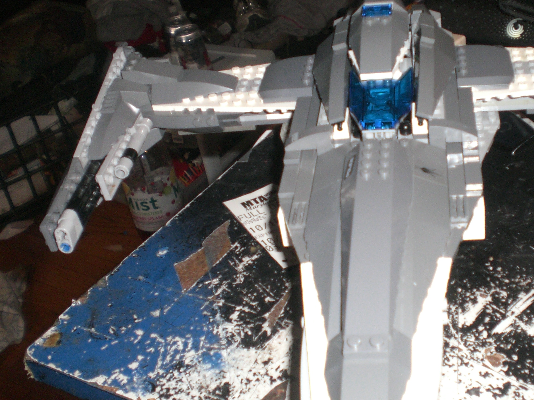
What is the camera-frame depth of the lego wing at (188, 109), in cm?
43.2
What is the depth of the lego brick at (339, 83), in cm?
43.8
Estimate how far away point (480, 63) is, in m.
0.456
